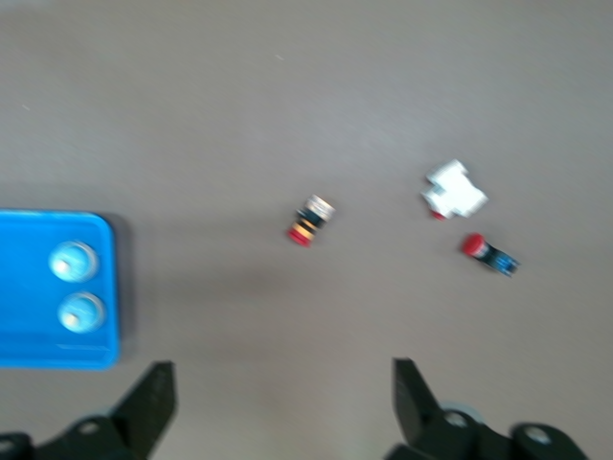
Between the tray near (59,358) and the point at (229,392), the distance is 29 centimetres.
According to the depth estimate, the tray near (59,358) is 62 centimetres from the camera.
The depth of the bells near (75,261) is 58 centimetres.
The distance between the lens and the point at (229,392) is 65 centimetres.
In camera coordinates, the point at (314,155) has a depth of 58 centimetres.
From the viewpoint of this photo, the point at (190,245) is 61 centimetres away.
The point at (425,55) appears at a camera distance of 56 centimetres.
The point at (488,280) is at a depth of 61 centimetres.
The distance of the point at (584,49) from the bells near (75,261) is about 84 centimetres.
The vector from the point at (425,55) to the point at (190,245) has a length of 47 centimetres.
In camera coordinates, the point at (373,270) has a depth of 61 centimetres.
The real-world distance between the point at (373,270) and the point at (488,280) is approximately 19 centimetres.
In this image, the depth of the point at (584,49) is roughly 55 centimetres.
